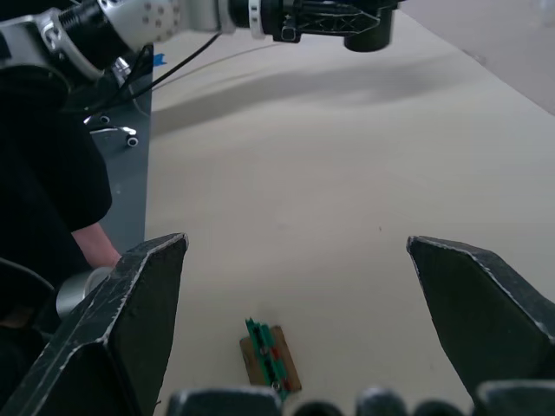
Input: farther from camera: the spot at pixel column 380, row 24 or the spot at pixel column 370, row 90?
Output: Farther: the spot at pixel column 370, row 90
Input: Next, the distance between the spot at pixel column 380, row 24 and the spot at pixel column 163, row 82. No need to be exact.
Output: approx 11 inches
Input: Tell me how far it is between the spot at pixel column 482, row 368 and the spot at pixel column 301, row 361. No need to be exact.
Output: Straight line: 5 inches.
